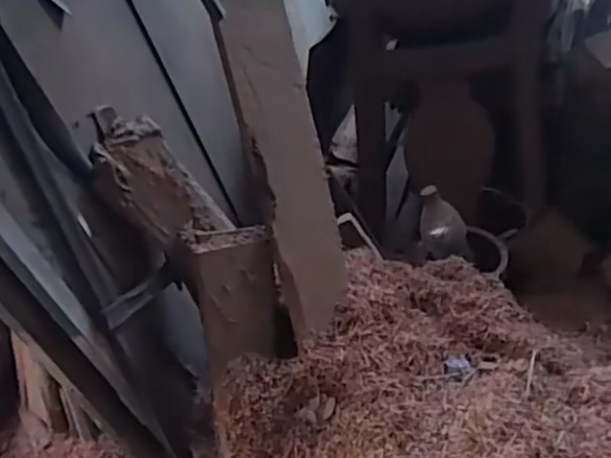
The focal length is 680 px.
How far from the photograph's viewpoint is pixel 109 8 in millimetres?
1059

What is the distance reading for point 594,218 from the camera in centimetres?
157.2

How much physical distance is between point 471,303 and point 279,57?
520mm

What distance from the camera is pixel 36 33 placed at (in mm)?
896

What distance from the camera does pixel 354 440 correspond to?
3.116 ft

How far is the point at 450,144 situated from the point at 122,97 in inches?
29.76

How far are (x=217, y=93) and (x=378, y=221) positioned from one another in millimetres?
547

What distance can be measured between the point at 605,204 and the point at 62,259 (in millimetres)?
1203

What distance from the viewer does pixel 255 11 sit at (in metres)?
1.108

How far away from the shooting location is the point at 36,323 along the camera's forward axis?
2.975 ft

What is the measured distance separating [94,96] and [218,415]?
0.490 metres

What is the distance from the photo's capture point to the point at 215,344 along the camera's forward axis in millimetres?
1005

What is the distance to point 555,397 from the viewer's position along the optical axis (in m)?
0.996

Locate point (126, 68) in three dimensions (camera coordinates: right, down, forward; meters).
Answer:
(-0.268, -0.234, 1.089)

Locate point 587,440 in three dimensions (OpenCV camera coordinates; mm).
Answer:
(393, 295, 892)

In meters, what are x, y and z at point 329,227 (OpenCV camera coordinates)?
(0.042, 0.003, 1.116)

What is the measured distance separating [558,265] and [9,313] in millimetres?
1159

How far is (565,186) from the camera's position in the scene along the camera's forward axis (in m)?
1.581
